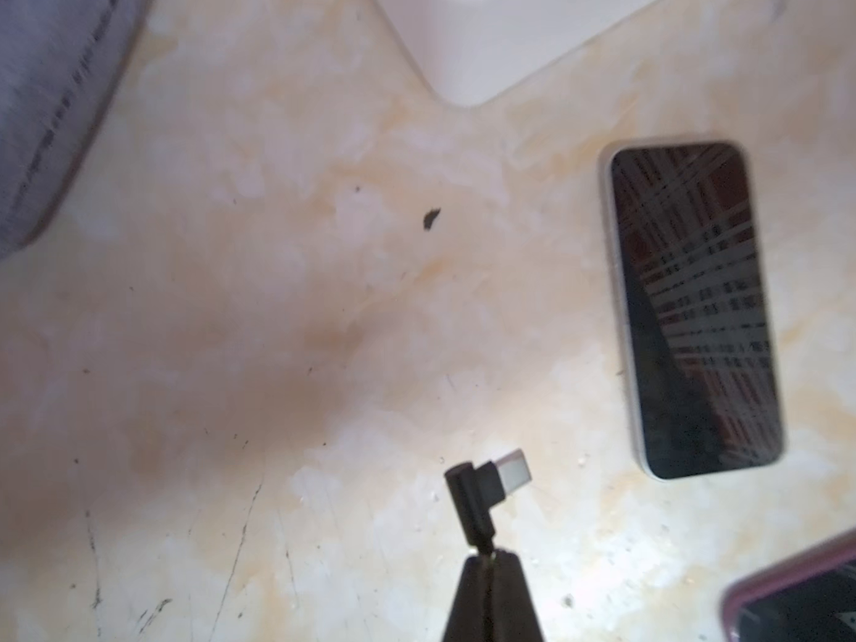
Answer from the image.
Judging from the image, the phone at (706, 416) is about one hundred forty-nine millimetres long.
The real-world width of the phone at (706, 416) is close to seventy-two millimetres.
Relative to the camera, the phone at (706, 416) sits at a depth of one hundred ninety-four millimetres.
